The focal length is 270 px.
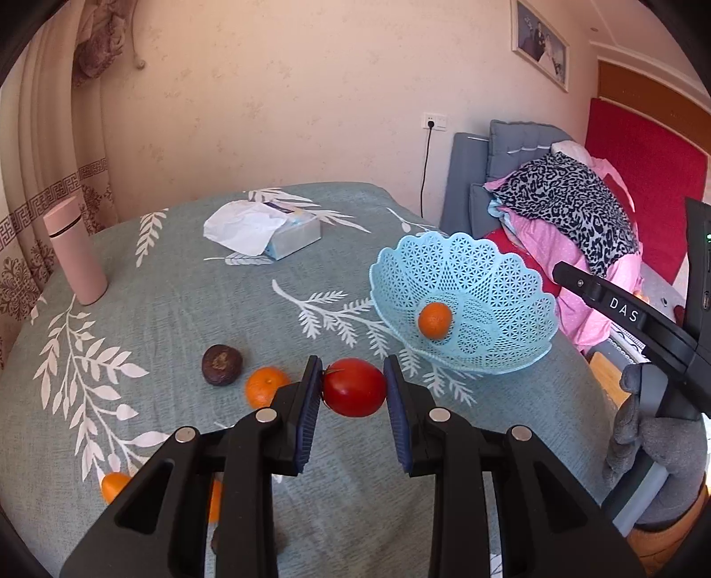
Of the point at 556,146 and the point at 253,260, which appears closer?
the point at 253,260

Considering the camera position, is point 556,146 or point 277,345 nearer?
point 277,345

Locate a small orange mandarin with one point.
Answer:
(265, 386)

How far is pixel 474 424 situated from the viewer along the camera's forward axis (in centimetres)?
20.9

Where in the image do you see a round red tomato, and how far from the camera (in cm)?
[354,387], 10.2 cm

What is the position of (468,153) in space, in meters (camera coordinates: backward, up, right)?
(-1.319, 0.804, 0.660)

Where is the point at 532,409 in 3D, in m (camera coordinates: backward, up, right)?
(-0.212, -0.116, 0.180)

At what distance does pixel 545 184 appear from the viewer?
1141 mm

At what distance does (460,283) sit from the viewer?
1.137 feet

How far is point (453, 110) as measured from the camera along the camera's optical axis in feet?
3.980

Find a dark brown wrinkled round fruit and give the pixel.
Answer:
(221,364)

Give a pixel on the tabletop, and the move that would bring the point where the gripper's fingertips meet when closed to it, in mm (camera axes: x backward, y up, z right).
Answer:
[186,293], offset (-181, 35, -216)

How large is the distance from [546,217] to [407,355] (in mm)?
1235

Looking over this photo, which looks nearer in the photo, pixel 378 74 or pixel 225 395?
pixel 225 395

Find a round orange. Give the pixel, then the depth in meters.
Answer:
[435,319], 0.269 meters

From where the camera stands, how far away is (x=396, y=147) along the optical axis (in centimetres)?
122.0

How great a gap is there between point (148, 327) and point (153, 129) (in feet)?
3.037

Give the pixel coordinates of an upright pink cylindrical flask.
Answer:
(75, 253)

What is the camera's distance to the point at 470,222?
1.443 m

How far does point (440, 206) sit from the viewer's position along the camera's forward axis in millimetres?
1572

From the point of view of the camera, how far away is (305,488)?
0.164 metres

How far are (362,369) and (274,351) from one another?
178 mm

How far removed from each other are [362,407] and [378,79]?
1.340 metres
